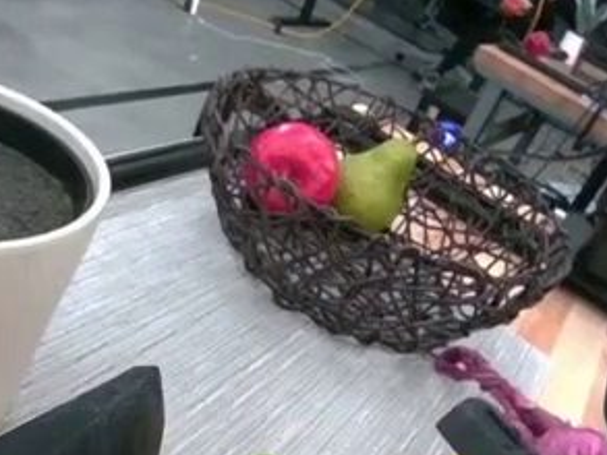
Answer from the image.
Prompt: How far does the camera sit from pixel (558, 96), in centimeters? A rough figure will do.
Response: 194

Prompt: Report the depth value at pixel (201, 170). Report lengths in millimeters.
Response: 632

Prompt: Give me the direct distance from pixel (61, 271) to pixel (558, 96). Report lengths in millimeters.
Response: 1914

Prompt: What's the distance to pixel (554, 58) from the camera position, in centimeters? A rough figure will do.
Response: 224

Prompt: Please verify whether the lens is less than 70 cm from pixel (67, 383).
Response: yes

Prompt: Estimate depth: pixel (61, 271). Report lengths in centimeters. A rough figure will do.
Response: 26

